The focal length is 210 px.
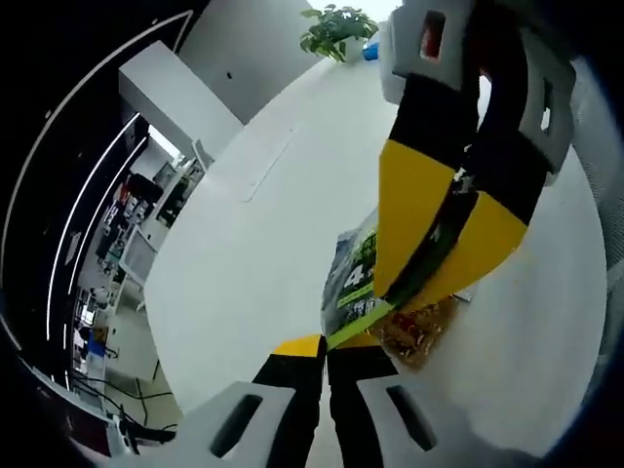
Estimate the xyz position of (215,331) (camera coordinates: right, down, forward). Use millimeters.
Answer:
(-152, 149, 264)

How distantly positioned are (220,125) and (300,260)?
3025mm

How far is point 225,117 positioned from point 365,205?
10.155ft

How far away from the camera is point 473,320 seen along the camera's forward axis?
11.7 centimetres

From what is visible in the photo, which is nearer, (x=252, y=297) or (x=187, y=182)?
(x=252, y=297)

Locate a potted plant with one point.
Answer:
(336, 29)

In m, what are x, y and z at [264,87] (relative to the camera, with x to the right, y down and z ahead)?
(-0.772, -2.212, 2.479)

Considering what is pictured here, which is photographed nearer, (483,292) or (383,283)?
(383,283)

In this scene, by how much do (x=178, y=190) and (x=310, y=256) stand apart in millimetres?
3345

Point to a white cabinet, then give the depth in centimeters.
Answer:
(175, 97), 181.4 centimeters

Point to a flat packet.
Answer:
[356, 273]

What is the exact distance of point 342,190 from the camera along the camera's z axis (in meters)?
0.27

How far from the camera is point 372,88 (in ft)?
1.36

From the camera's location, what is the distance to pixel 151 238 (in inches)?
63.55

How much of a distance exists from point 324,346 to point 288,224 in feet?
0.72

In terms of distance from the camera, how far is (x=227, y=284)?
0.31 metres

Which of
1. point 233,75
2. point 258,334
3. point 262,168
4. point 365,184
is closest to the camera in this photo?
point 258,334

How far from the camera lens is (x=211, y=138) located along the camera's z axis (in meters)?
2.39

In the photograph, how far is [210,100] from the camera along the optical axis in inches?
86.57

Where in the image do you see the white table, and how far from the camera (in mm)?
(244,263), 307 mm

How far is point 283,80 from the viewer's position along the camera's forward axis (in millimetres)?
2310
